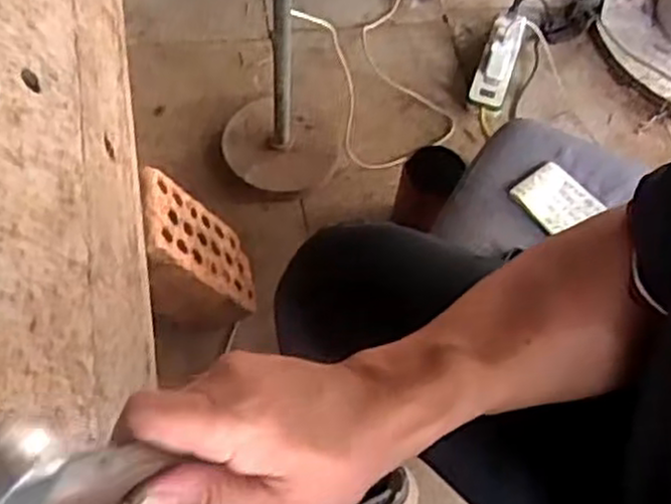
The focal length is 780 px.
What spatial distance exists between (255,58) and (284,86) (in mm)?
225

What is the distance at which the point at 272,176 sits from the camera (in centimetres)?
110.4

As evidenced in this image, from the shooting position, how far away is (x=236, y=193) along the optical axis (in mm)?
1100

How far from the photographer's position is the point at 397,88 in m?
1.209

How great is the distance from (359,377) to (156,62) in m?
0.925

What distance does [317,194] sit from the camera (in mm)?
1103

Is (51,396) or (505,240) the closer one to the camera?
(51,396)

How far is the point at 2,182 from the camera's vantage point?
1.443ft

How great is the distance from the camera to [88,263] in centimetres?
48.8

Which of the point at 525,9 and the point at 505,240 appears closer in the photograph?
the point at 505,240

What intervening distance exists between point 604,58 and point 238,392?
107.8 cm

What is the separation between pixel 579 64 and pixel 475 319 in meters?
0.942

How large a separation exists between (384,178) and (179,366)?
39.3 cm

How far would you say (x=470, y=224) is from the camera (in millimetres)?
839

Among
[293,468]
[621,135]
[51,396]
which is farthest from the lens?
[621,135]

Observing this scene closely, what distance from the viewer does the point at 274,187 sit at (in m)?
1.099

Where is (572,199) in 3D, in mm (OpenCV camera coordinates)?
(263, -58, 853)

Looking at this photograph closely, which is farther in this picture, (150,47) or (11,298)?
(150,47)

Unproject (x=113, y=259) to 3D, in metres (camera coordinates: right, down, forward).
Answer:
(-0.148, 0.005, 0.524)

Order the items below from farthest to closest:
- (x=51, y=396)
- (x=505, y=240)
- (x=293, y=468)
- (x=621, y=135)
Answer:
(x=621, y=135)
(x=505, y=240)
(x=51, y=396)
(x=293, y=468)

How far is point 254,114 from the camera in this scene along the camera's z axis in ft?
3.689

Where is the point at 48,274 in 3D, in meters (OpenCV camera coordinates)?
(-0.162, 0.012, 0.446)

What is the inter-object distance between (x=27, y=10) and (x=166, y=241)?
33.5cm
